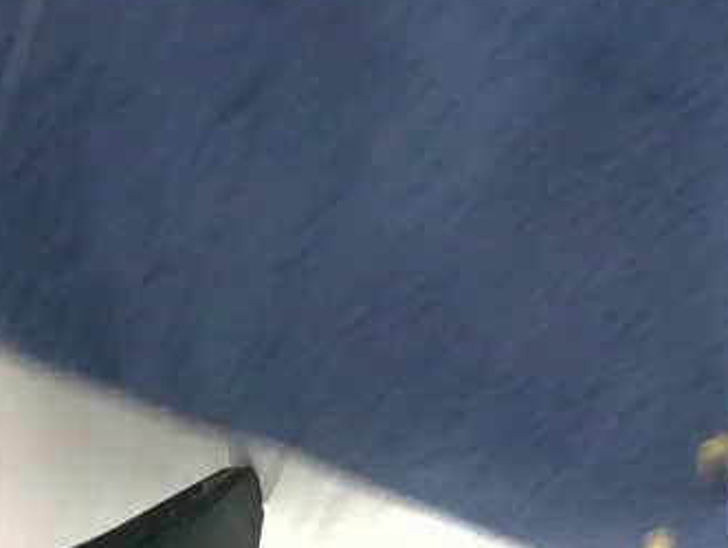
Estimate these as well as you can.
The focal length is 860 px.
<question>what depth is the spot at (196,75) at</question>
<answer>Approx. 11.7 cm</answer>
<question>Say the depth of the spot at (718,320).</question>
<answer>Approx. 12.9 cm</answer>
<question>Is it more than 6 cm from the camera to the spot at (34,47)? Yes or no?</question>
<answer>Yes</answer>
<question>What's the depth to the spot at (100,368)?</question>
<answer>Approx. 13.5 cm</answer>
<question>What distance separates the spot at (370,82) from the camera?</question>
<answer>Approx. 11.6 cm</answer>
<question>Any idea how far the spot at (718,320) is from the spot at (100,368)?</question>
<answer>Approx. 9.5 cm</answer>
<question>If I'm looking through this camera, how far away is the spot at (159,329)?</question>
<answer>Approx. 13.2 cm</answer>
